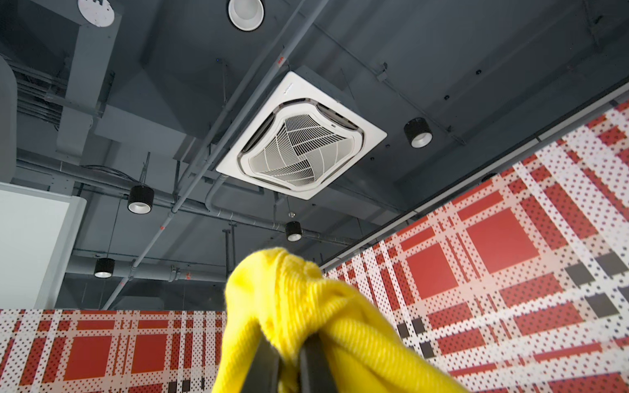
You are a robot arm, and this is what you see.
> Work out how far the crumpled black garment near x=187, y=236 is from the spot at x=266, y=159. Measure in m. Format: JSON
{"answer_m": null}
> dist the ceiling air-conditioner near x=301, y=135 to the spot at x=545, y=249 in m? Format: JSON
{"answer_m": 1.63}
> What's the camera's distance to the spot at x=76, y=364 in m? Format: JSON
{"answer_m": 0.53}
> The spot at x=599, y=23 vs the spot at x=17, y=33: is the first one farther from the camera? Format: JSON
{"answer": true}
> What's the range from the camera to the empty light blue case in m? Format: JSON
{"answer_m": null}
